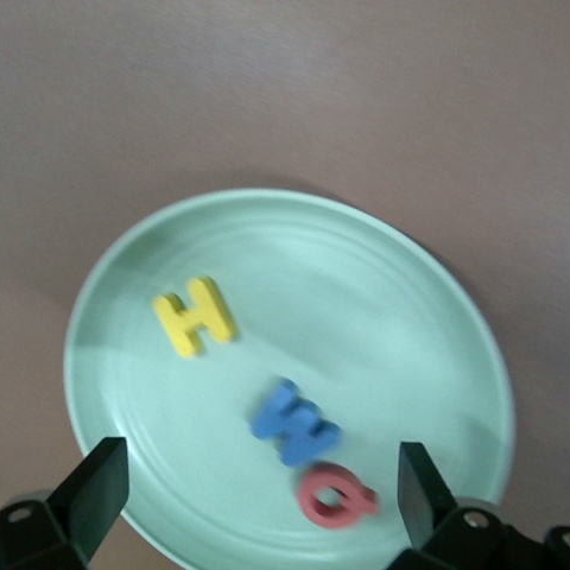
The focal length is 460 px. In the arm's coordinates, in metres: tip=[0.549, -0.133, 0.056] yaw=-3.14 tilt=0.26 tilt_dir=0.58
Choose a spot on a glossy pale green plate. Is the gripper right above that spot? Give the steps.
Glossy pale green plate: pixel (432, 322)
Spot straight below the gripper: (294, 402)
Offset right in the image ≈ 0.059 m
Offset up in the image ≈ 0.040 m
Image right, in the arm's axes = (cos(yaw), sin(yaw)) = (cos(-3.14), sin(-3.14)) = (-1.000, -0.002)
Image up, in the arm's axes = (-sin(yaw), cos(yaw)) = (0.002, -1.000)
Move = offset right · image right + offset up · image up = 0.059 · (-1.000, -0.002) + 0.040 · (0.002, -1.000) = (-0.059, -0.040) m
New position = tip + move = (0.549, -0.133) + (-0.059, -0.040) = (0.490, -0.173) m
Length of the move = √((-0.059)² + (-0.040)²) = 0.071 m
Lined up (within 0.02 m)? 0.071 ≥ 0.02, so no
